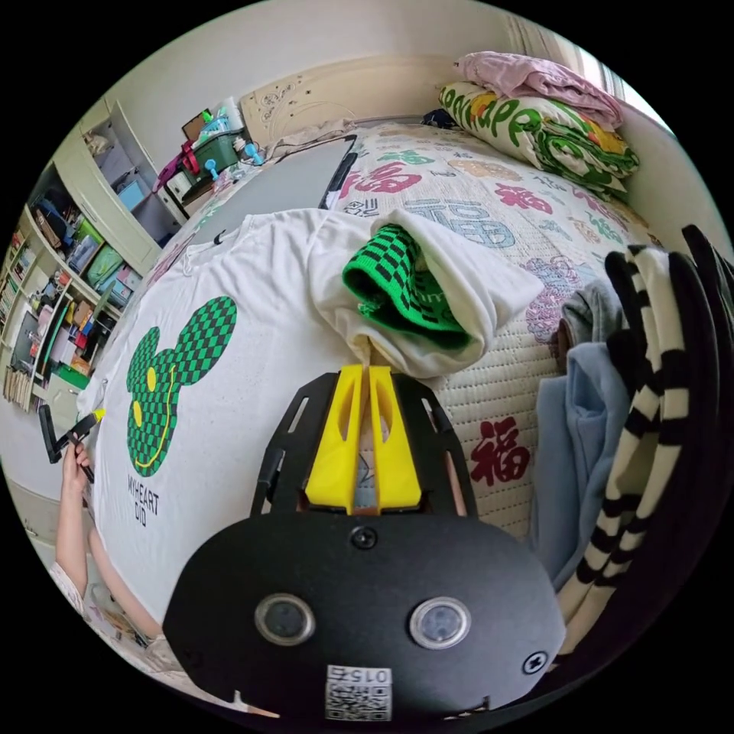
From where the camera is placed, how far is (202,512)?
0.299 m

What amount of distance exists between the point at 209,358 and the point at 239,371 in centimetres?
11.7

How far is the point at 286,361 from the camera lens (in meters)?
0.380

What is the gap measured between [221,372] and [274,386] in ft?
0.492

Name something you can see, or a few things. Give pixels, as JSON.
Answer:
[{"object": "light blue garment", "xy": [573, 443]}]

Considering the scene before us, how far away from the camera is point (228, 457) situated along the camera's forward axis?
0.330m

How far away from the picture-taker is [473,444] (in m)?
0.266

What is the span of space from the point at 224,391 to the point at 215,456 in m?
0.128

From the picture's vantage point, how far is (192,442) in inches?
14.03

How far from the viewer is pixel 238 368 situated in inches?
15.51

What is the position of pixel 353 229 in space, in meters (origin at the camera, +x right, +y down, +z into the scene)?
(-0.022, -0.382, 0.499)

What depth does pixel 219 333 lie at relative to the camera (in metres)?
0.449

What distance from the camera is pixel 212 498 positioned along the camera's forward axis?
0.306 m

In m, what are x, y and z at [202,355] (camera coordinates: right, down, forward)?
(-0.387, -0.045, 0.439)

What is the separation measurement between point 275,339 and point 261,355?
43 millimetres
